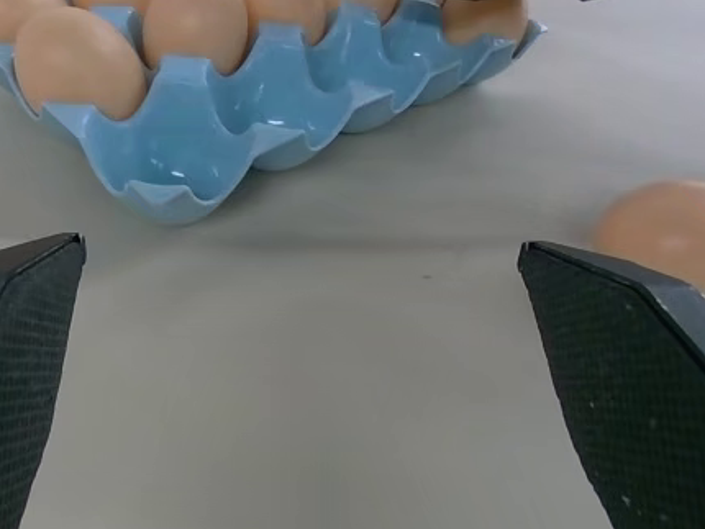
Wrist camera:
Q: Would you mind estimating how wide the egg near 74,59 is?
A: Close to 1.6 inches.
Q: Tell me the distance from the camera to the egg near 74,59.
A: The camera is 7.7 inches from the egg near 74,59.
